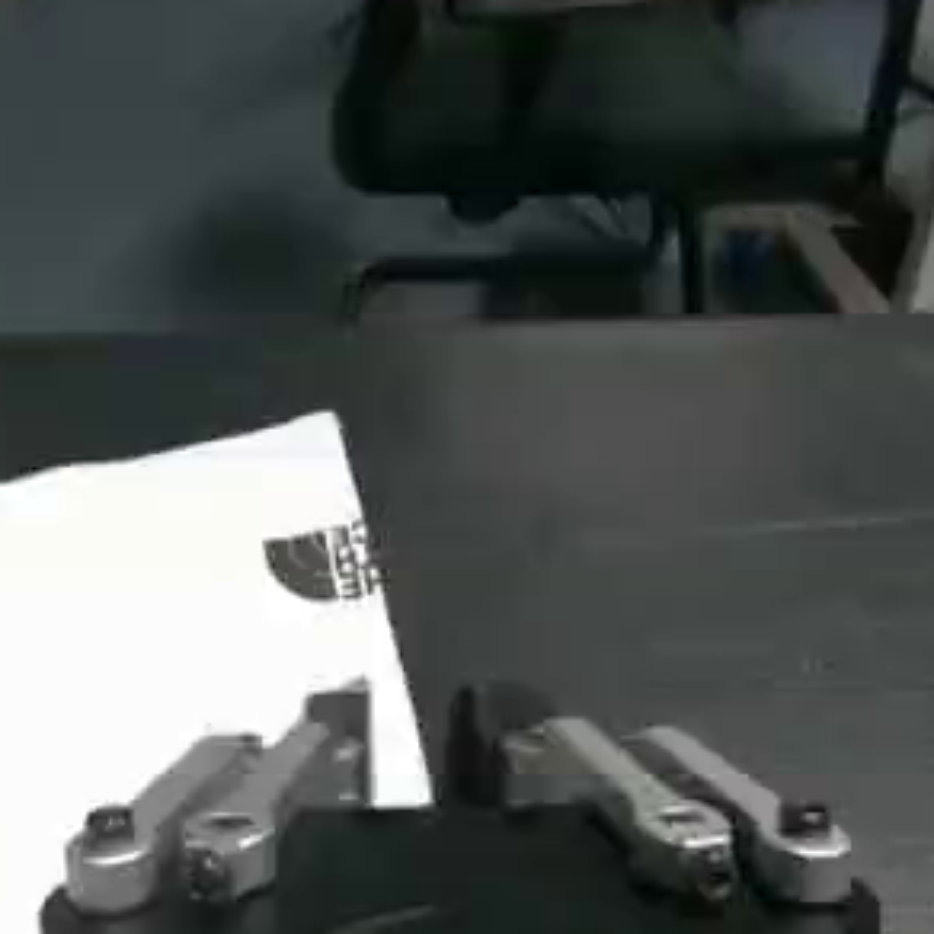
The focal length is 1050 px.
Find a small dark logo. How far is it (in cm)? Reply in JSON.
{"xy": [324, 564], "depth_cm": 25.9}
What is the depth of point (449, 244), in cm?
209.2
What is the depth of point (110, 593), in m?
0.256
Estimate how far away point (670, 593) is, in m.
0.245
